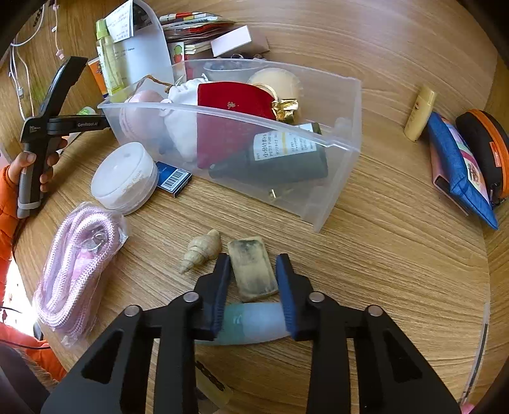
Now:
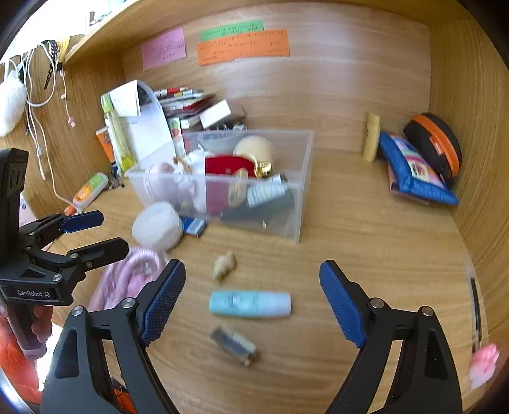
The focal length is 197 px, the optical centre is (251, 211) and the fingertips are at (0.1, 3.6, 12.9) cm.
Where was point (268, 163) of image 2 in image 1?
[294, 101]
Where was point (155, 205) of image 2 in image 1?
[125, 146]
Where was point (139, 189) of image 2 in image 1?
[115, 125]
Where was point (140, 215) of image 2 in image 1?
[105, 160]
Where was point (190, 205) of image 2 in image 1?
[175, 150]
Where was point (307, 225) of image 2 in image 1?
[337, 207]
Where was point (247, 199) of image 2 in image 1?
[253, 149]
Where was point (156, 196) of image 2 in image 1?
[134, 134]
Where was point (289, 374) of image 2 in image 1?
out of view
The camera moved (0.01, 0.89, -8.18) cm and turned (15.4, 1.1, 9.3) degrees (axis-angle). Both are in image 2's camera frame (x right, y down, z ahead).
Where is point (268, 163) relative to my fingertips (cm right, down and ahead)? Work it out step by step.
In image 1: (294, 101)
Lens distortion: too large to triangulate
Depth ~ 25.2 cm
Right of the camera ~ 2.3 cm
Down from the camera ~ -6.4 cm
From the fingertips = (right, down, depth) - fingertips = (2.3, -6.4, 25.2) - (0.1, 3.6, 12.9) = (2.2, -10.0, 12.3) cm
Between the fingers? no
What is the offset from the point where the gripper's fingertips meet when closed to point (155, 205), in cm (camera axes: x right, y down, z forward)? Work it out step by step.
In image 1: (125, 146)
Lens distortion: too large to triangulate
Depth ~ 24.0 cm
Right of the camera ~ -12.7 cm
Down from the camera ~ -0.8 cm
From the fingertips = (right, down, depth) - fingertips = (-12.7, -0.8, 24.0) - (0.1, 3.6, 12.9) = (-12.8, -4.4, 11.1) cm
Between the fingers? no
